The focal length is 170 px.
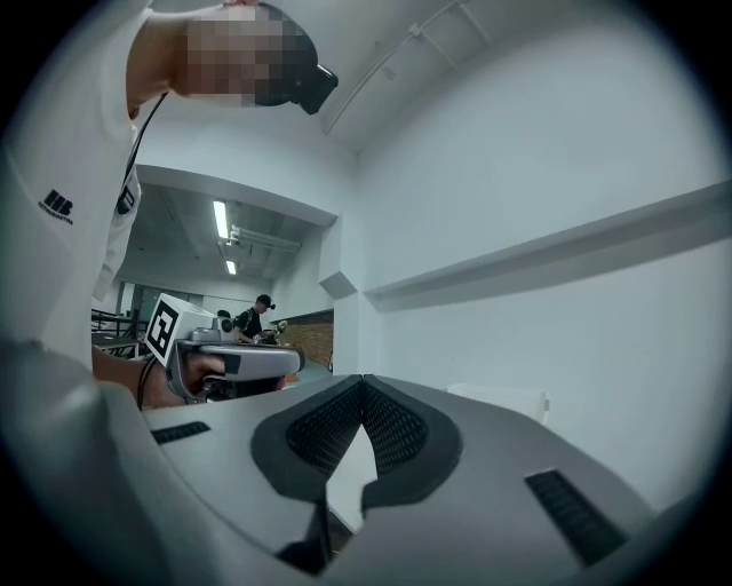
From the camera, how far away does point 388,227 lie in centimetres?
115.1

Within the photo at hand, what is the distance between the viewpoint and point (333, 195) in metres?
1.420

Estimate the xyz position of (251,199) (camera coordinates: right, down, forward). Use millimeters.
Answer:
(-914, -687, 1126)

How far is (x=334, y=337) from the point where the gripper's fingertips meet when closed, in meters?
1.448

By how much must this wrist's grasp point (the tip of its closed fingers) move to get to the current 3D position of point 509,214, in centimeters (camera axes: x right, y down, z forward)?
(58.4, -34.1, 43.4)

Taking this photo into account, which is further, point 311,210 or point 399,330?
point 311,210

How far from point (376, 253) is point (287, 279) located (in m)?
3.287

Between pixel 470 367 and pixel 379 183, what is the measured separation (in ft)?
4.835

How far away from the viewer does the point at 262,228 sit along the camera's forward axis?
335.3 centimetres

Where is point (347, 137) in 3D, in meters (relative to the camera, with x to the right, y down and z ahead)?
(-0.209, -1.637, 1.537)

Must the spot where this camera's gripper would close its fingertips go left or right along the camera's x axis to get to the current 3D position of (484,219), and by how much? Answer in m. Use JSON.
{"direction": "right", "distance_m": 0.520}

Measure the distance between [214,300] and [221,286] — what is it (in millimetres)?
541

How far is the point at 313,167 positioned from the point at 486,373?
6.421ft

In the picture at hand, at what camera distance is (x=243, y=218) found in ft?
9.640

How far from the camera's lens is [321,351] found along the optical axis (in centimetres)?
219.3

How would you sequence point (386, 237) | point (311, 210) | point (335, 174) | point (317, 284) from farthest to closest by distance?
point (317, 284)
point (335, 174)
point (311, 210)
point (386, 237)

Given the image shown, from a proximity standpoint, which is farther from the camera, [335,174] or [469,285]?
[335,174]

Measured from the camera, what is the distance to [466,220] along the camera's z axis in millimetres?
701

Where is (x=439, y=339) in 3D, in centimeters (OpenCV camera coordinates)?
(41.9, 30.2, 90.6)

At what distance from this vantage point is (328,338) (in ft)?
6.920

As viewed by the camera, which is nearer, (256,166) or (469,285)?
(469,285)

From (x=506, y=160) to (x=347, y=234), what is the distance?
44.35 inches

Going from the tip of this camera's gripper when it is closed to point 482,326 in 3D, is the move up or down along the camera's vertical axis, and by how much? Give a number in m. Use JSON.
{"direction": "down", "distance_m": 0.145}

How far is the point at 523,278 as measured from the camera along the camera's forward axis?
1.978 feet

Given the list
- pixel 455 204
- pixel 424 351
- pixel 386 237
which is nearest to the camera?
pixel 455 204

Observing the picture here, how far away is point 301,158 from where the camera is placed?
1.282m

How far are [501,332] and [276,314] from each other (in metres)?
5.139
